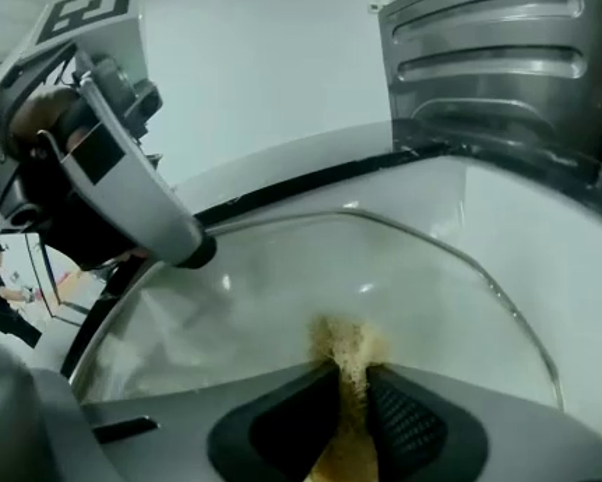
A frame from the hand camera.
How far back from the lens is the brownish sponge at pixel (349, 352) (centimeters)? 9.6 cm
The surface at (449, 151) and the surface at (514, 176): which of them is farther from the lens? the surface at (449, 151)
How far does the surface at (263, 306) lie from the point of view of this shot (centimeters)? 17.5 cm
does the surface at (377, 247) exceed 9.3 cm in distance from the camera yep
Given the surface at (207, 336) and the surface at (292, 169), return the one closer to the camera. the surface at (207, 336)
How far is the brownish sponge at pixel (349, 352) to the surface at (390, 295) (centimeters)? 9.3 cm
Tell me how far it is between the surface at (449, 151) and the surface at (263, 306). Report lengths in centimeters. 22.2 cm
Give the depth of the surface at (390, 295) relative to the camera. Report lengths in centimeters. 17.1 cm
